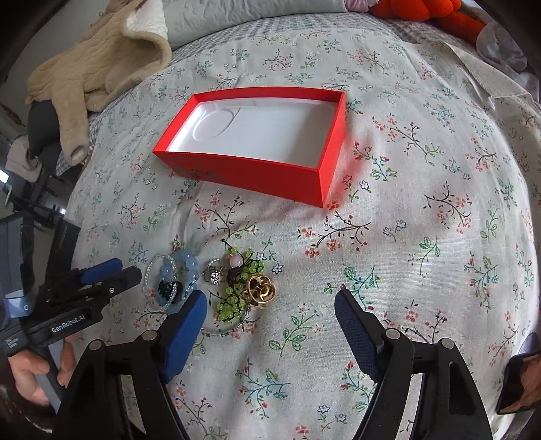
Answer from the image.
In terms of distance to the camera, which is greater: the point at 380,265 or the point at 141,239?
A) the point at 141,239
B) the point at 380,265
A
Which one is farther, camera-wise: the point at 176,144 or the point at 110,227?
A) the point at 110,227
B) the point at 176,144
A
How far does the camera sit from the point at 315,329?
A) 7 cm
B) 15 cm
B
